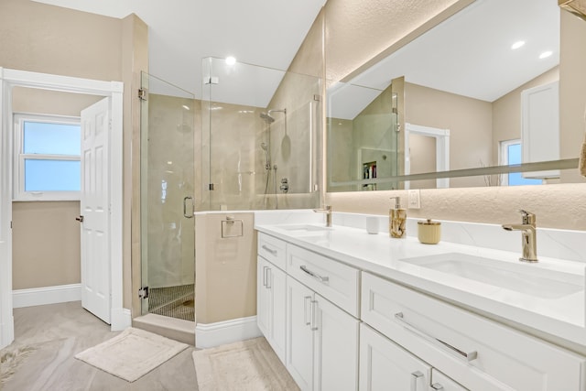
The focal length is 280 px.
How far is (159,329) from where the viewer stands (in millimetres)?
2285

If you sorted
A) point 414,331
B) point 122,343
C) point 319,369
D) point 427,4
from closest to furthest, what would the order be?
point 414,331, point 319,369, point 427,4, point 122,343

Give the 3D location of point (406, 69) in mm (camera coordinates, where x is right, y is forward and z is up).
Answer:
(654, 1613, 731)

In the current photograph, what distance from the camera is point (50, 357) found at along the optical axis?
1994mm

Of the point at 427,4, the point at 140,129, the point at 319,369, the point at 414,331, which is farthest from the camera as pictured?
the point at 140,129

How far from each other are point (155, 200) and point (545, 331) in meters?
3.00

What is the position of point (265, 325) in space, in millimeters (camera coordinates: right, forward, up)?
(-191, 1971, -919)

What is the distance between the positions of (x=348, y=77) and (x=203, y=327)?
7.26ft

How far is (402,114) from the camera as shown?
1.64 metres

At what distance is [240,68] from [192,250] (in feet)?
6.42

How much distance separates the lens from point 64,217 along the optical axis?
3.07 metres

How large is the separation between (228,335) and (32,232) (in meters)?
2.49

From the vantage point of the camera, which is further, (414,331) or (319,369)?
(319,369)

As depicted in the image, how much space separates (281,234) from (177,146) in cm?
199

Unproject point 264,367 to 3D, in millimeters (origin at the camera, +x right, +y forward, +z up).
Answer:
(-191, 1845, -1139)

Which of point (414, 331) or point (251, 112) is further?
point (251, 112)

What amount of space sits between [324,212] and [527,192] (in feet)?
4.31

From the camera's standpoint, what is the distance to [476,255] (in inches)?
40.9

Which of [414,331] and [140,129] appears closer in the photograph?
[414,331]

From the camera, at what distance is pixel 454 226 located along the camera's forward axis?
1.30 m

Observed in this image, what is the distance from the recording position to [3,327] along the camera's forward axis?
7.07 ft

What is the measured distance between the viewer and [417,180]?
1.56 metres

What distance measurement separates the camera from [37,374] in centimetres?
179
